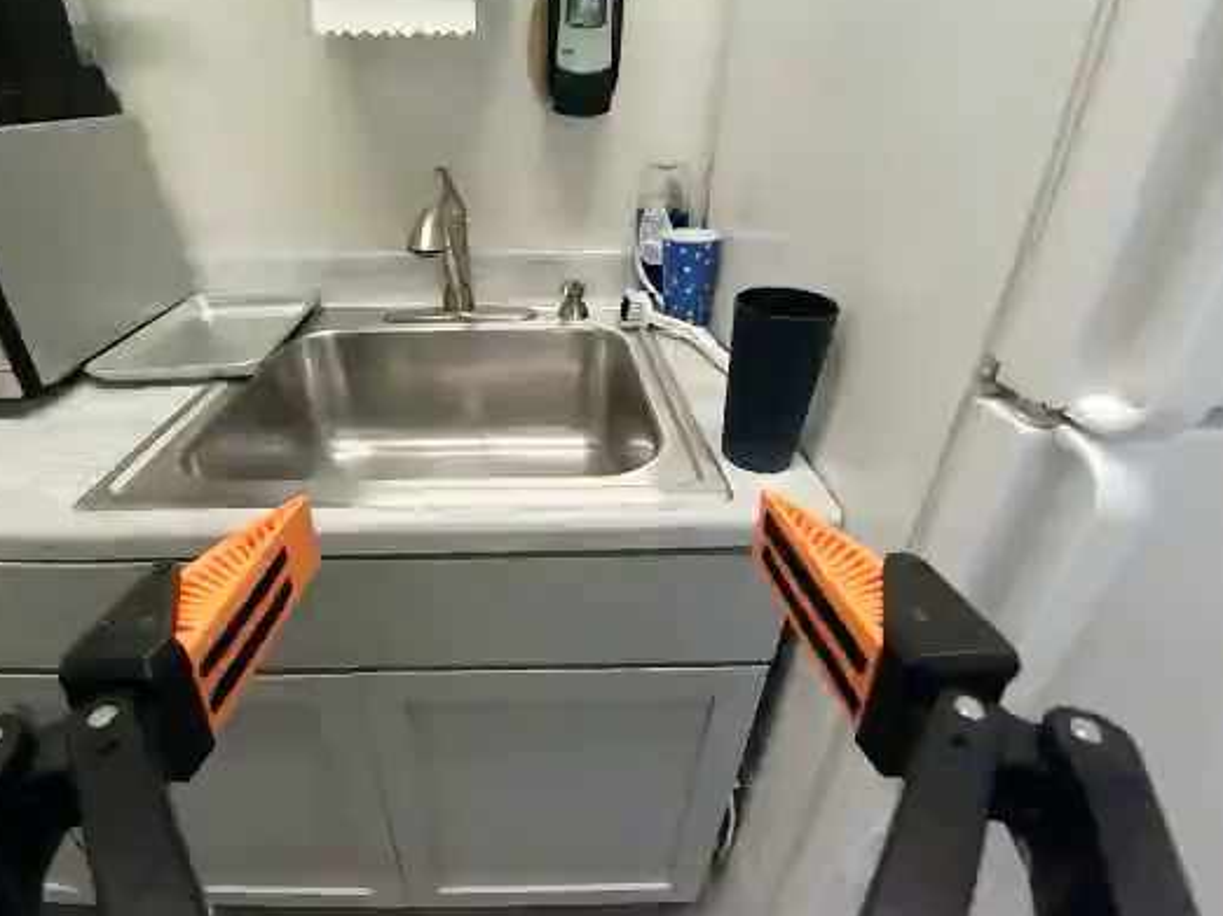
1. Suppose the tap stays put and the tall black cup at (x=781, y=380) gets nudged away from it. Seen from the camera, does the tall black cup at (x=781, y=380) slide right or left?
1) left 2) right
2) right
2. With a horizontal ruler's zero at the left edge of the photo, which has the smaller reading, the blue cup at (x=687, y=275) or the tap?
1) the blue cup 2) the tap
2) the tap
